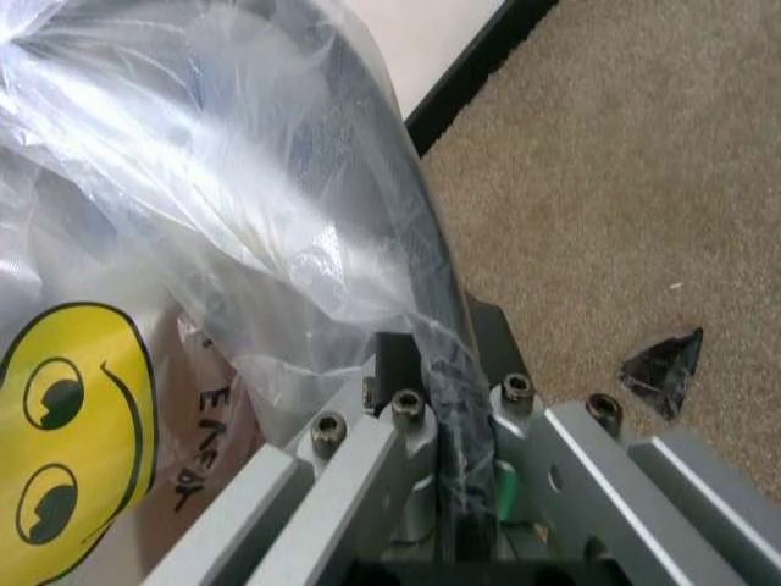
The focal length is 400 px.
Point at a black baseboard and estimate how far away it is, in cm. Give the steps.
Location: (427, 115)
Opposite edges: (461, 53), (487, 76)
Size in pixels = sqrt((487 - 461)**2 + (76 - 53)**2) = 35 px
True size ~ 4.2 cm
Depth = focal length * true size / size in pixels = 400 * 4.2 / 35 = 48.0 cm
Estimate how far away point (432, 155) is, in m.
0.528
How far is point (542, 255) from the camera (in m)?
0.404
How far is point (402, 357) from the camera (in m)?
0.103
